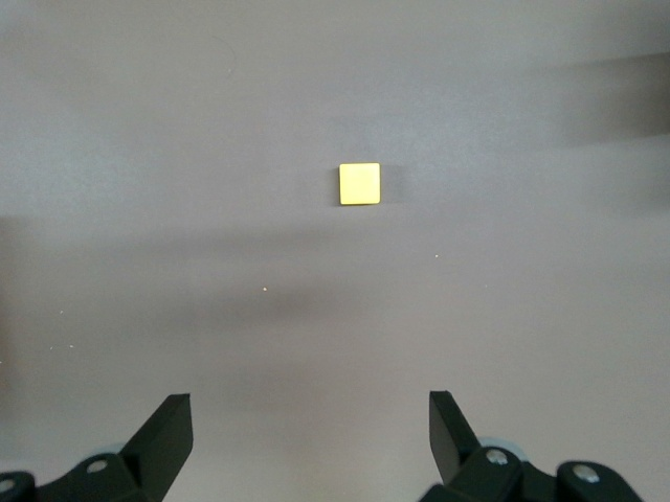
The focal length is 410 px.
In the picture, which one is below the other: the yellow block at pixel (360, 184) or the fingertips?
the fingertips
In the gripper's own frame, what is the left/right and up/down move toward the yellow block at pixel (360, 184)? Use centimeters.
4.3 centimeters right, 10.4 centimeters up
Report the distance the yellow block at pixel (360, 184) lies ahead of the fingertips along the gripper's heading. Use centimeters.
35.5 centimeters
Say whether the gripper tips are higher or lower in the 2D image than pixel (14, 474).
higher
